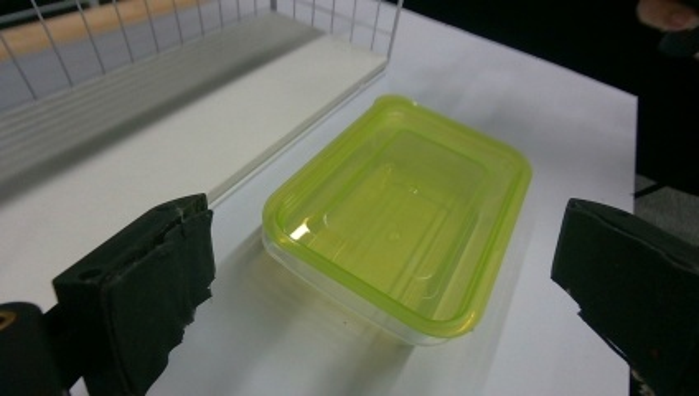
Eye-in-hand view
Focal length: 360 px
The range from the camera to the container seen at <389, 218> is 24 cm.
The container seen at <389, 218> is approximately 12 cm in width.
